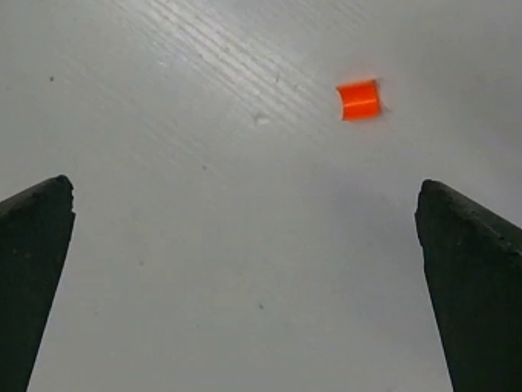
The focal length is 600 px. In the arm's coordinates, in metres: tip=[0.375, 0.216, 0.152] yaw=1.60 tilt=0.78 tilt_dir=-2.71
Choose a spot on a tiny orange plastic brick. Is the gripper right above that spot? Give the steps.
Tiny orange plastic brick: at (362, 95)
Spot straight below the gripper: (362, 113)
Offset right in the image: about -0.001 m
Offset up in the image: about 0.008 m
Image right, in the arm's axes = (cos(yaw), sin(yaw)) = (cos(1.60), sin(1.60)) = (-0.029, 1.000)
Image up, in the arm's axes = (-sin(yaw), cos(yaw)) = (-1.000, -0.029)
Move = offset right * image right + offset up * image up = -0.001 * (-0.029, 1.000) + 0.008 * (-1.000, -0.029) = (-0.008, -0.001) m
Target = tip + move = (0.375, 0.216) + (-0.008, -0.001) = (0.367, 0.215) m
Length of the move = sqrt((-0.008)^2 + (-0.001)^2) = 0.008 m
Lined up (within 0.02 m)? 0.008 < 0.02, so yes
